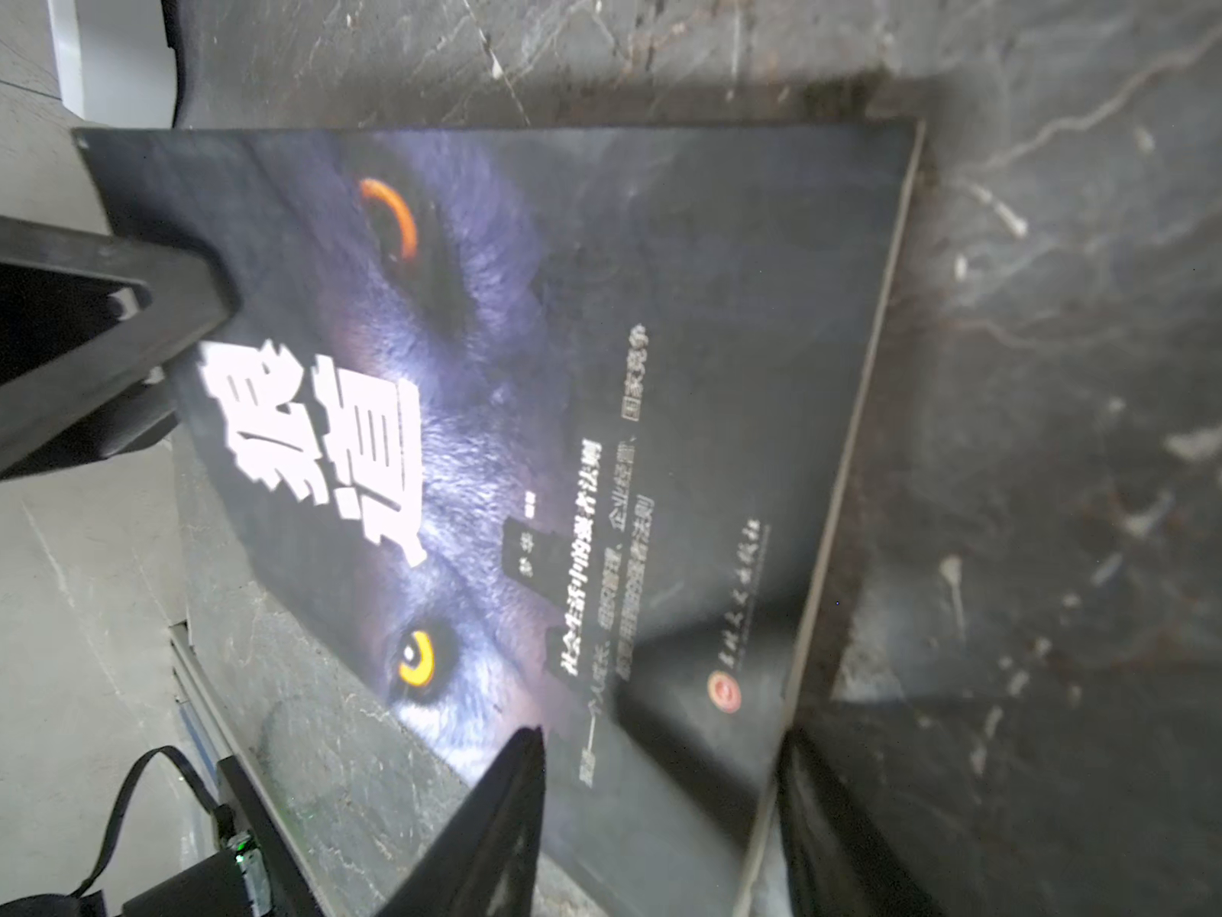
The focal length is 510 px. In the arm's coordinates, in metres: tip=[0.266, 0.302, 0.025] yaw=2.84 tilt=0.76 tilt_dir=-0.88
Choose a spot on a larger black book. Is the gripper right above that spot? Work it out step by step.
Larger black book: at (518, 399)
Spot straight below the gripper: (653, 753)
Offset right in the picture ≈ -0.028 m
Offset up in the picture ≈ 0.061 m
Picture right, in the arm's axes = (cos(yaw), sin(yaw)) = (cos(2.84), sin(2.84)) = (-0.955, 0.297)
Picture up, in the arm's axes = (-sin(yaw), cos(yaw)) = (-0.297, -0.955)
Move = offset right * picture right + offset up * picture up = -0.028 * (-0.955, 0.297) + 0.061 * (-0.297, -0.955) = (0.009, -0.067) m
Goal = tip + move = (0.266, 0.302) + (0.009, -0.067) = (0.275, 0.235) m
Length of the move = sqrt(0.009^2 + (-0.067)^2) = 0.068 m
Lined up (within 0.02 m)? 0.068 >= 0.02, so no
